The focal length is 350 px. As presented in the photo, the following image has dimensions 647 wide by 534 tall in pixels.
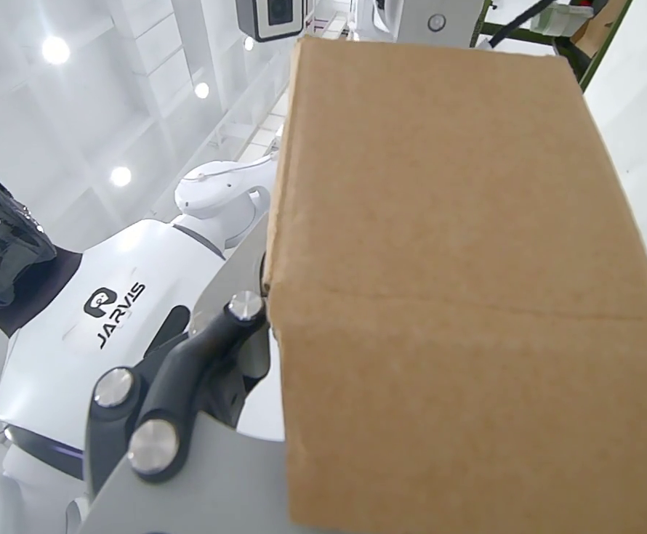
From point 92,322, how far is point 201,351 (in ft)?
1.104

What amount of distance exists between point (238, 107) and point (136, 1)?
2028 millimetres

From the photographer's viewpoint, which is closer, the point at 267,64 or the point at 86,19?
the point at 86,19

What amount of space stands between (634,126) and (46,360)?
668 mm

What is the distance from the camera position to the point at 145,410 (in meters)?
0.064

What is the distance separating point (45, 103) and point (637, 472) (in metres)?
4.539

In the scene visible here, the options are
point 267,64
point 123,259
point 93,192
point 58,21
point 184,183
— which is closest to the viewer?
point 123,259

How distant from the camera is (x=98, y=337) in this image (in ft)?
1.095

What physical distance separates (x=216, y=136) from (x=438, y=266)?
18.300 feet

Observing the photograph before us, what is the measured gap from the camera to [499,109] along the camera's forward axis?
0.082 m

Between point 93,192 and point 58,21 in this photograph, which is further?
point 93,192

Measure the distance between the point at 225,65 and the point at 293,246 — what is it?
562.0 cm

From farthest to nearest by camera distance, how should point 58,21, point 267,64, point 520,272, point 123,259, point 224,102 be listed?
point 267,64 → point 224,102 → point 58,21 → point 123,259 → point 520,272

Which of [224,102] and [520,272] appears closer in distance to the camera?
[520,272]

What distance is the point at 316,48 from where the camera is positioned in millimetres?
87

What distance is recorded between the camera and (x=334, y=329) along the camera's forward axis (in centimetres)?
5.9

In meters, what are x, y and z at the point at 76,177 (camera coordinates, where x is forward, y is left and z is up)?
(3.638, 2.876, 1.001)

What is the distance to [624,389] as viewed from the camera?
5.9 cm

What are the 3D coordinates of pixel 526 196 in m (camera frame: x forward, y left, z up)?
(0.072, -0.042, 0.014)

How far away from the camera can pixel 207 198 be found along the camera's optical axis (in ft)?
1.685

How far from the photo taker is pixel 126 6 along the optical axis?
3.218 metres

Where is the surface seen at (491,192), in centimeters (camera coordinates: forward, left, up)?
(7.2, -3.5, 1.5)

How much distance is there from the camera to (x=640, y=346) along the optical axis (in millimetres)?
60
